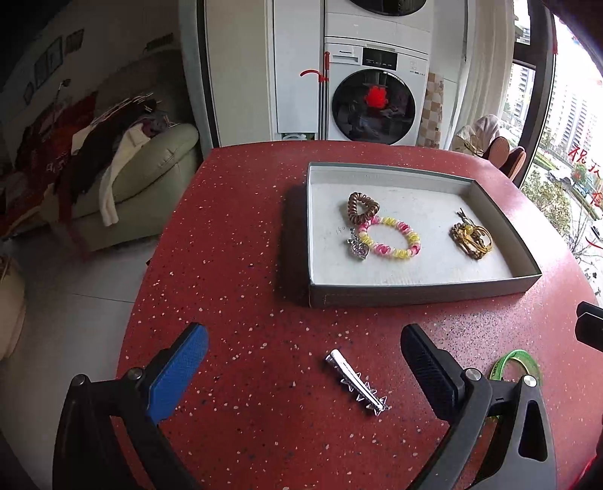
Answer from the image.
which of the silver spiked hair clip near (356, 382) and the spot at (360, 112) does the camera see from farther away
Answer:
spot at (360, 112)
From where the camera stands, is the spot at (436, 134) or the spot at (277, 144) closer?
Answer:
spot at (277, 144)
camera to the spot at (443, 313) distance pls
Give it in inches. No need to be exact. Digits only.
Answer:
8
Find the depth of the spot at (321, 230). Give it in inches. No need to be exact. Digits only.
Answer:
10
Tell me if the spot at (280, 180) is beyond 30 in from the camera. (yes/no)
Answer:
no
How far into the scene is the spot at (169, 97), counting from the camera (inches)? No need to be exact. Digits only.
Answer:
34
